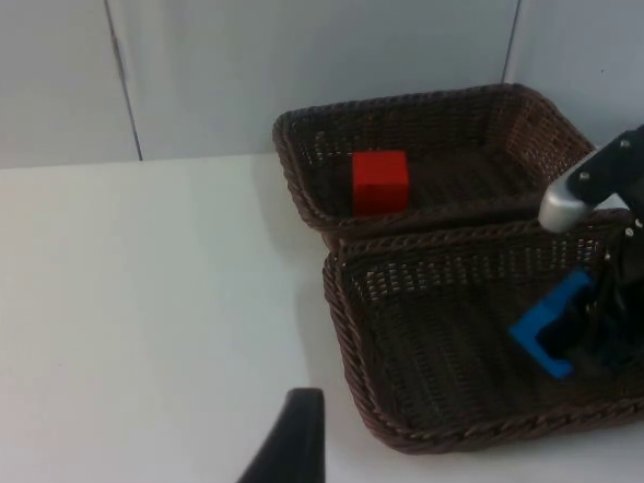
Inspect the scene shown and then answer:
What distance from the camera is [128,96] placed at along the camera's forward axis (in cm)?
68.7

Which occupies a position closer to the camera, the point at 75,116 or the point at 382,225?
the point at 382,225

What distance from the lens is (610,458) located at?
48.0 cm

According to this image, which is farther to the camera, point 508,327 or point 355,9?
point 355,9

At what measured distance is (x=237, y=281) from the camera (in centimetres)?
60.6

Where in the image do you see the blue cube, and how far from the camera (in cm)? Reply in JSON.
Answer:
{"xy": [534, 322], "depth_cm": 48.9}

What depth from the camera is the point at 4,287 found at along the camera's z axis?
0.596m

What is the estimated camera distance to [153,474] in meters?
0.465

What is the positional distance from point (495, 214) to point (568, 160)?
0.132 meters

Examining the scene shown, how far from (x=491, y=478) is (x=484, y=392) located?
6.2 centimetres

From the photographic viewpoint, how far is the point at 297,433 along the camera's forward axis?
3.71 inches

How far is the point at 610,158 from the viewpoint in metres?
0.384

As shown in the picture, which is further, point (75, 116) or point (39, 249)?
point (75, 116)

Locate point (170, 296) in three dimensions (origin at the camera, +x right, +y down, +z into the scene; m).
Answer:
(-0.134, 0.049, 0.591)

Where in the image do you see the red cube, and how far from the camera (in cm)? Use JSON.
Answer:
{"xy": [379, 181], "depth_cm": 60.5}

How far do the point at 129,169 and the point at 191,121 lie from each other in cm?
8.7

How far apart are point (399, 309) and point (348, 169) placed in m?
0.202

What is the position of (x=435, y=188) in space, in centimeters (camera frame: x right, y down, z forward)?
(11.6, -5.4, 68.7)

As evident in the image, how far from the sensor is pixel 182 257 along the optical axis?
62.8 centimetres
